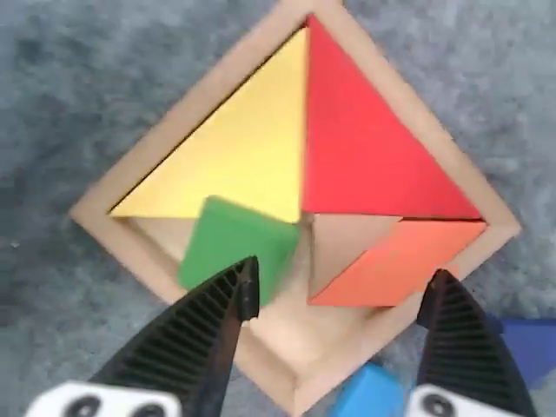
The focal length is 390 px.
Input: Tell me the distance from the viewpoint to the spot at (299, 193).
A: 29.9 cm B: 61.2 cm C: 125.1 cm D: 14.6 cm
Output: D
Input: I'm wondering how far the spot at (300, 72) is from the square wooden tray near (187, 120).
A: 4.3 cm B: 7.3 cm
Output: A
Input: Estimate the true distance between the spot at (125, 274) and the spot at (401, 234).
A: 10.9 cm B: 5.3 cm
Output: A
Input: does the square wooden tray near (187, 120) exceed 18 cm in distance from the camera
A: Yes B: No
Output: B
